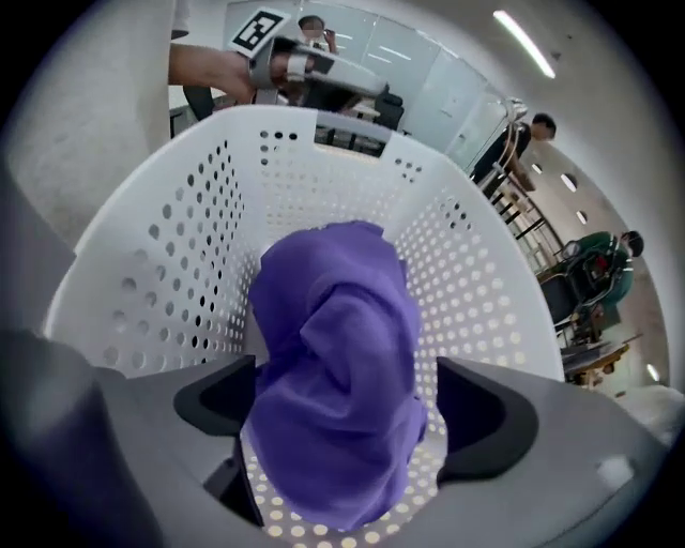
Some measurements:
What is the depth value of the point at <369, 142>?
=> 2262 mm.
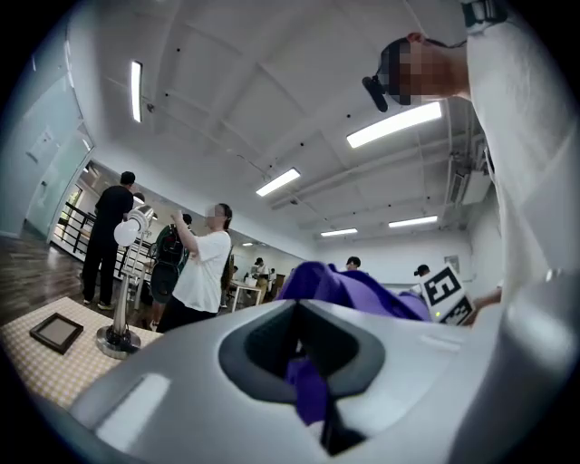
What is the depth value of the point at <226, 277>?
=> 2838 mm.
